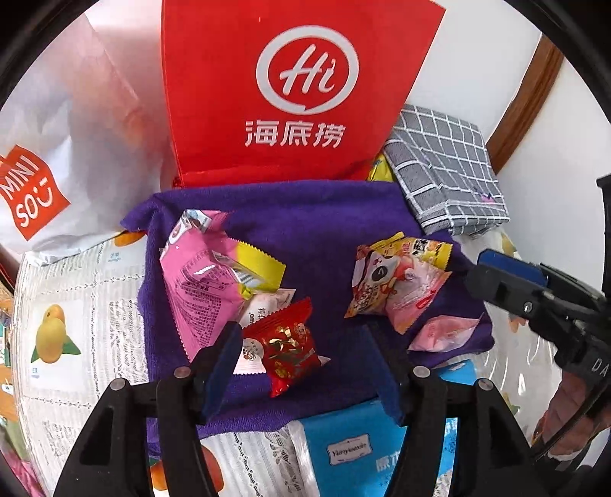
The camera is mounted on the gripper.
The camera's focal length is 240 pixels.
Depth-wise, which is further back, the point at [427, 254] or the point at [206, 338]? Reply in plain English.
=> When the point at [427, 254] and the point at [206, 338] are compared by camera distance, the farther is the point at [427, 254].
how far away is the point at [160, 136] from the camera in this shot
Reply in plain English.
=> The distance between the camera and the point at [160, 136] comes out to 190 mm.
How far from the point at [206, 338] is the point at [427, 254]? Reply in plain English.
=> Between the point at [427, 254] and the point at [206, 338], the distance is 197 mm.
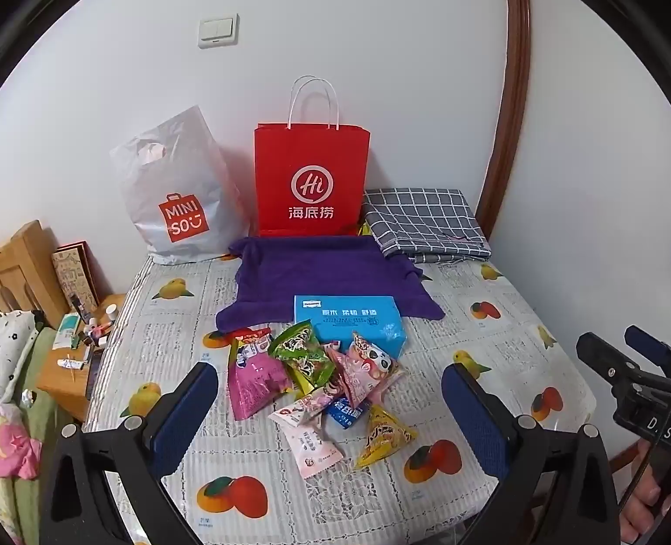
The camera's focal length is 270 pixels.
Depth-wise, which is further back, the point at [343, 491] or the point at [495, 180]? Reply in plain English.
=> When the point at [343, 491] and the point at [495, 180] are compared by camera distance, the farther is the point at [495, 180].
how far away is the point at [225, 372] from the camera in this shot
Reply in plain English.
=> The distance between the camera and the point at [225, 372] comes out to 338 mm.
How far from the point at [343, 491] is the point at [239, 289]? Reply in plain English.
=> Between the point at [239, 289] and the point at [343, 491], the distance is 343 mm.
